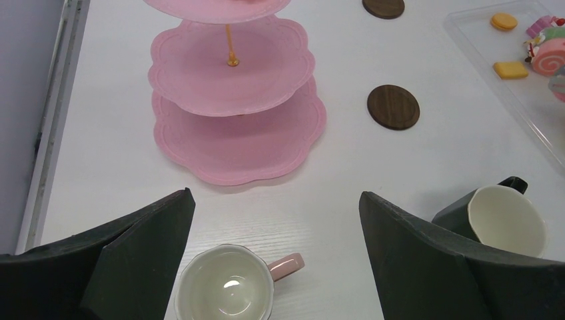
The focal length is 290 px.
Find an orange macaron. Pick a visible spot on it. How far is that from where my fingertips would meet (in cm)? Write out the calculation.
Where the fingertips would meet: at (277, 195), depth ≈ 14.9 cm
Orange macaron: at (504, 21), depth ≈ 59.4 cm
Ahead = object depth - fingertip depth = 59.4 - 14.9 = 44.5 cm
Right of the fingertips ≈ 45.7 cm
Down from the fingertips ≈ -31.1 cm
Distance = sqrt(ahead^2 + right^2 + down^2) = sqrt(44.5^2 + 45.7^2 + (-31.1)^2) = 71.0 cm
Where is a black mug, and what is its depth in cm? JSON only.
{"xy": [503, 220], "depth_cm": 32.3}
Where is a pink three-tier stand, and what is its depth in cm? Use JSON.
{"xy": [233, 93], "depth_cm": 33.8}
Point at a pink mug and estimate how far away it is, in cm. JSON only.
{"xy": [226, 287], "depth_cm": 32.7}
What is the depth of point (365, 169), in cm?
43.3
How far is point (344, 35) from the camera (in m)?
0.553
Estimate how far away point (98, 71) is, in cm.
46.7
